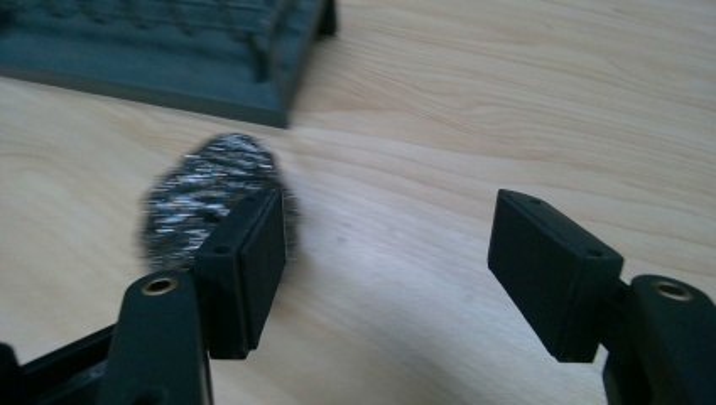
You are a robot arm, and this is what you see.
How far is the scrubber seen at (198, 198) from me, looking through this camera? Reply in plain English.
Answer:
It's roughly 12.5 centimeters from the lens.
How far does pixel (602, 321) lie from the point of view of this shot? Reply in plain English.
Answer:
Depth: 7.2 centimeters.
How far into the scene is pixel (527, 350), counting from the camera? Reply in plain English.
Answer:
Somewhere near 13.4 centimeters.
I'm checking: pixel (51, 280) further than 30 centimeters from the camera?
Answer:
No
Let me know the depth of pixel (68, 313). Reply in plain English.
Answer:
I'd estimate 15.1 centimeters.
farther from camera: pixel (168, 68) than pixel (303, 356)?
Answer:
Yes
